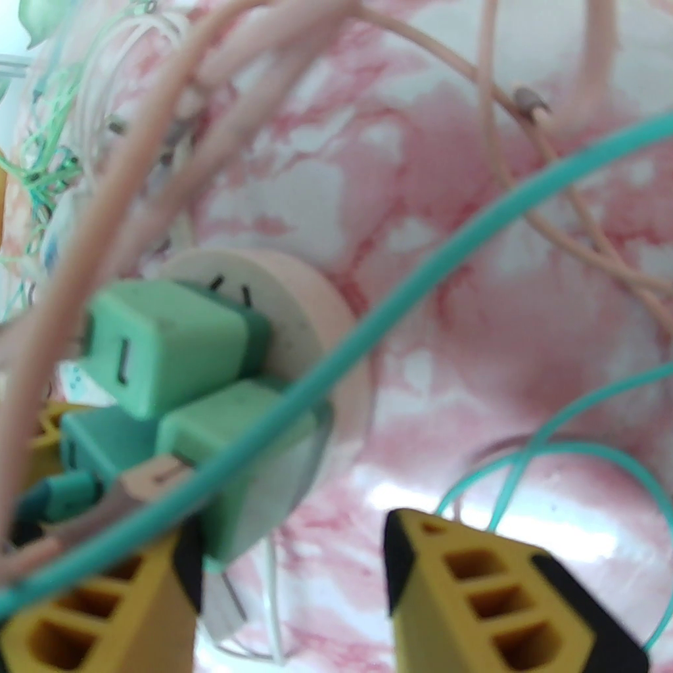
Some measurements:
Please state the horizontal and vertical adjustment that aligns the gripper's axis with the teal plug at (165, 344). (in inches) Answer in a sentence.
Along its own axes, the gripper should go toward the teal plug at (165, 344) by 1.2 inches to the left and 1.4 inches up.

hand lined up w/ the round off-white socket hub at (305, 309) to within 0.6 inches? True or false?
False

3.9 inches forward along the gripper axis — would that still leave it short of the round off-white socket hub at (305, 309)? True or false?
False

